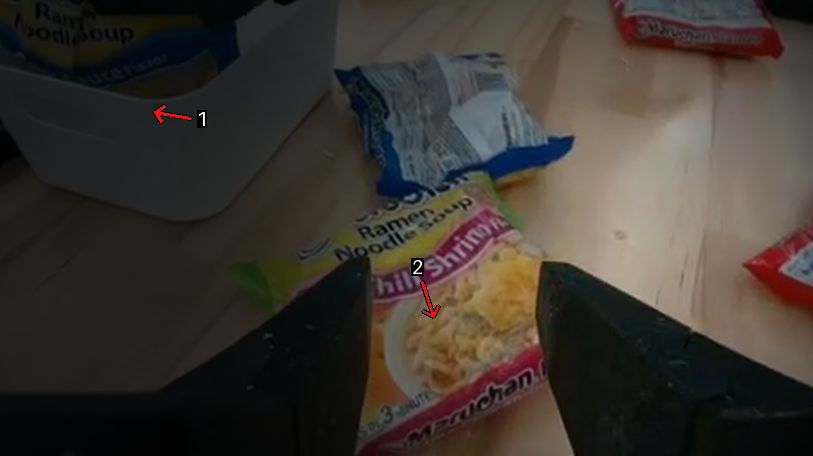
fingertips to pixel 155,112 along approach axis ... 0.16 m.
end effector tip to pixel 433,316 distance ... 0.12 m.
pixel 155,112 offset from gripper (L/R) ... Left by 0.13 m.
